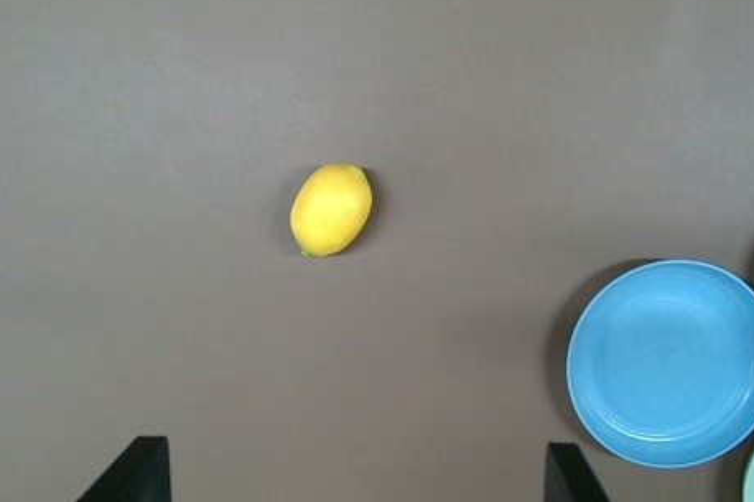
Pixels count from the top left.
(1) open gripper how much for the lemon at (333,201) (millimeters)?
Solution: 67 mm.
